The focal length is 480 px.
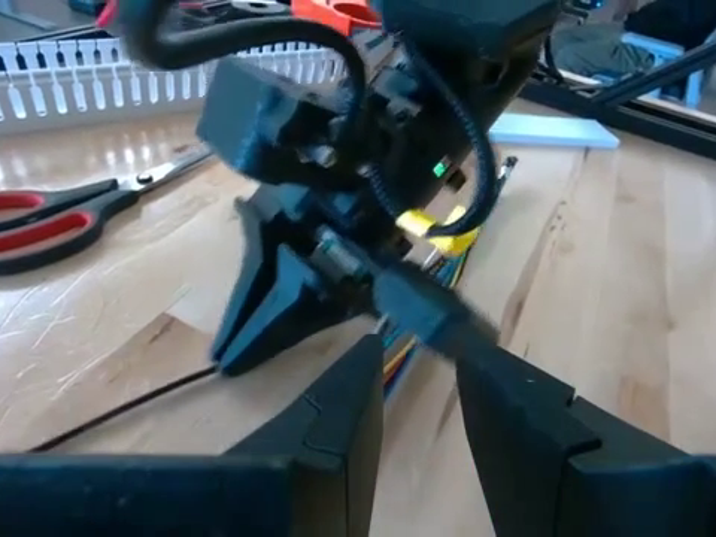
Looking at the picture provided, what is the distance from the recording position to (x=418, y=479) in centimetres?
20.8

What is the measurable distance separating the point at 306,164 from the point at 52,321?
167 millimetres

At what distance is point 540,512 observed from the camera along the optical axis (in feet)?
0.210

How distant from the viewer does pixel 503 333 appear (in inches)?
11.10

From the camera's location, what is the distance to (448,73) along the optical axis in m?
0.176

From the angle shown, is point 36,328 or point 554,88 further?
point 554,88

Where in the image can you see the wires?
(396,361)

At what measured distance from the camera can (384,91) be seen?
18.7 cm

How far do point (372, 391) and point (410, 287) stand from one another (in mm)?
97

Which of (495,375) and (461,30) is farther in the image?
(461,30)

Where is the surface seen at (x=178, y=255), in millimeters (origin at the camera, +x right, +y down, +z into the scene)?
(-108, -8, 295)

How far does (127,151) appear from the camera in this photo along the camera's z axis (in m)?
0.378

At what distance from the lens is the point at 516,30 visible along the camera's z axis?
0.141 m

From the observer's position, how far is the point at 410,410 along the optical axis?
234 mm

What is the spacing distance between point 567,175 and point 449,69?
0.329 metres

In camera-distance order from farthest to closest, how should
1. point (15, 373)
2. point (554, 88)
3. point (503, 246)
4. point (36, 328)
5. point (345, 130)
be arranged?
point (554, 88)
point (503, 246)
point (36, 328)
point (15, 373)
point (345, 130)

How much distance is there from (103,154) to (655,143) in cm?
57.2

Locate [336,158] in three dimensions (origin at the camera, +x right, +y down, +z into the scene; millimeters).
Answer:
(-8, -39, 173)
